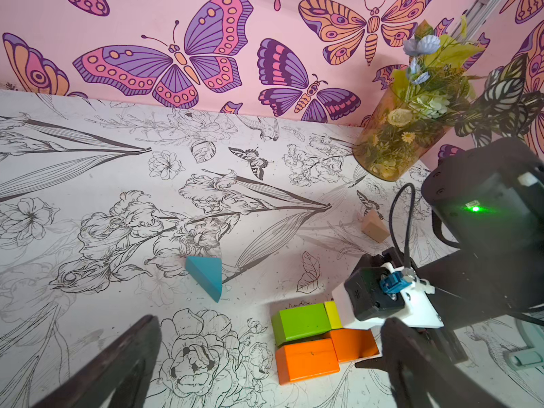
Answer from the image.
Give me the depth of pixel (485, 292). (in cm) -> 19.2 centimetres
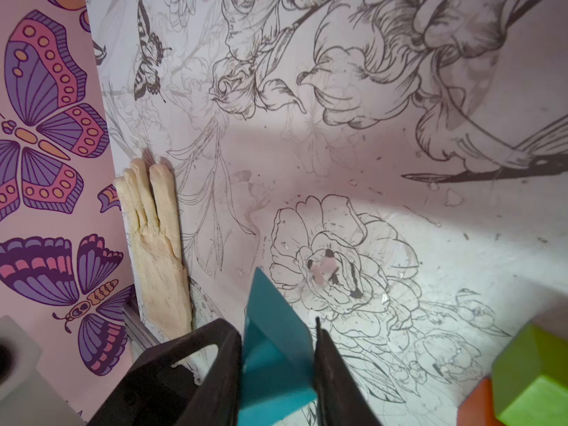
Give me the depth of pixel (241, 117). (in cm) -> 18.1 centimetres
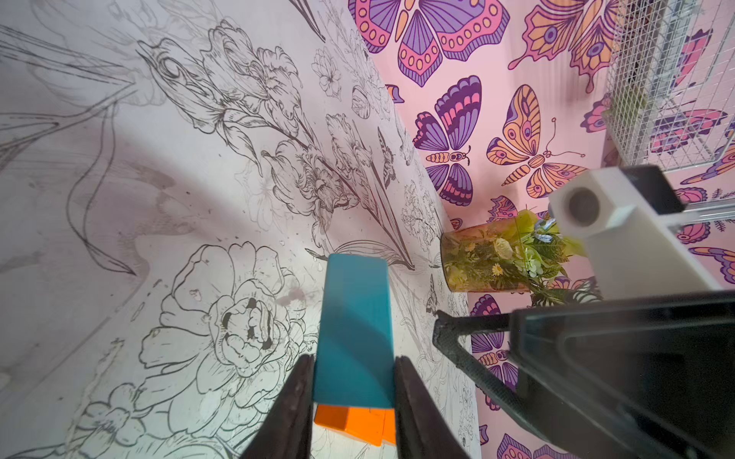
Give me the depth of the teal wedge located at (354, 318). (in cm) -> 10.4 centimetres
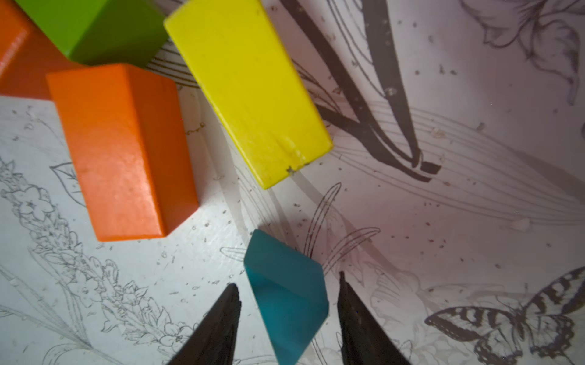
Give me the depth of pixel (312, 274). (in cm) -> 10.1 centimetres
